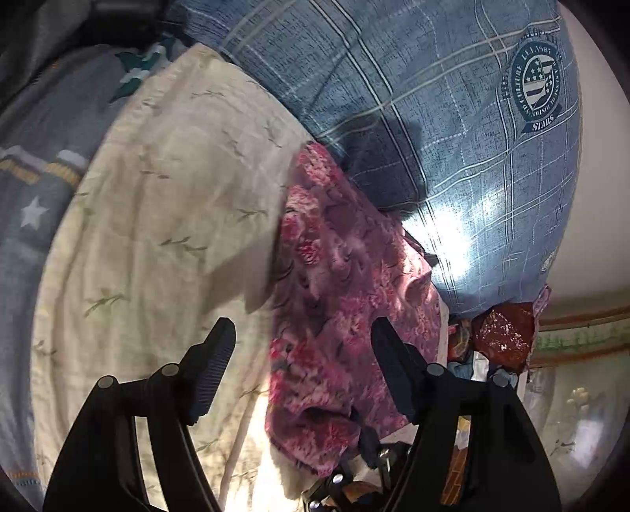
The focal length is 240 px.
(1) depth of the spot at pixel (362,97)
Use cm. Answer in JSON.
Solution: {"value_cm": 18}
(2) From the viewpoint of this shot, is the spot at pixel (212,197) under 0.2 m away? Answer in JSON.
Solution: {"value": true}
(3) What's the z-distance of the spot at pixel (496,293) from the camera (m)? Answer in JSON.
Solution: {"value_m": 0.53}
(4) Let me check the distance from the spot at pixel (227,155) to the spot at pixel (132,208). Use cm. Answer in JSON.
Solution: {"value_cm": 7}
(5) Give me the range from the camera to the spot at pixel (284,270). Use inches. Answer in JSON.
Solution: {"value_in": 6}
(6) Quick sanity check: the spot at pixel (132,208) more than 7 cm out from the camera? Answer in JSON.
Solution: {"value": true}
